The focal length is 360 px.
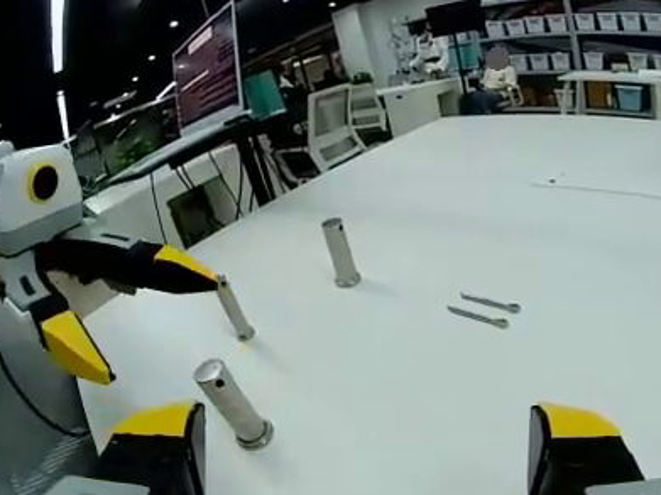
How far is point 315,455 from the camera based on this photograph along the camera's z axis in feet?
0.608

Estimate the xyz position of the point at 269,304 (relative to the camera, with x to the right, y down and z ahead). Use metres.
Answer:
(-0.061, 0.057, 0.352)

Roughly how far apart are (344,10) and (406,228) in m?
6.290

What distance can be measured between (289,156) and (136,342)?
2.029 meters

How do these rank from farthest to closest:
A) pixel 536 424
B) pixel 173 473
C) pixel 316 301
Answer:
pixel 316 301
pixel 536 424
pixel 173 473

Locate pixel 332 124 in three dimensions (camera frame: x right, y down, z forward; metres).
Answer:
(0.006, -0.804, 2.241)

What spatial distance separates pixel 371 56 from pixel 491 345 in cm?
625.6

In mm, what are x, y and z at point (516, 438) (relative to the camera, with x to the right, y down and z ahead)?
(99, 103, 154)

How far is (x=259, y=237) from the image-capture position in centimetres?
53.4

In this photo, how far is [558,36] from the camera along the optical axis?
3.481 metres

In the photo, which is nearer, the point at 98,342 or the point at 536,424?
the point at 536,424

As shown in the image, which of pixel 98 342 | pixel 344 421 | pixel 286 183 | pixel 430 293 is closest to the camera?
pixel 344 421

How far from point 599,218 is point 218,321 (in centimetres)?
42.4

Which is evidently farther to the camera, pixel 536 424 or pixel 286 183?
pixel 286 183

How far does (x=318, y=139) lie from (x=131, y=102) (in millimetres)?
4181

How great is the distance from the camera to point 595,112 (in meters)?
3.441

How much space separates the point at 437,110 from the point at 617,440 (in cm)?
369.0

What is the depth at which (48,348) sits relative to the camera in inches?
5.09

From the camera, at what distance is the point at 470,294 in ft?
0.913

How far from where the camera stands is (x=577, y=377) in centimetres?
17.1

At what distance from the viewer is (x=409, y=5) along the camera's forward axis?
4.805m

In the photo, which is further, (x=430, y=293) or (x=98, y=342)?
(x=98, y=342)

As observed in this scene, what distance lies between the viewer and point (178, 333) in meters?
0.349
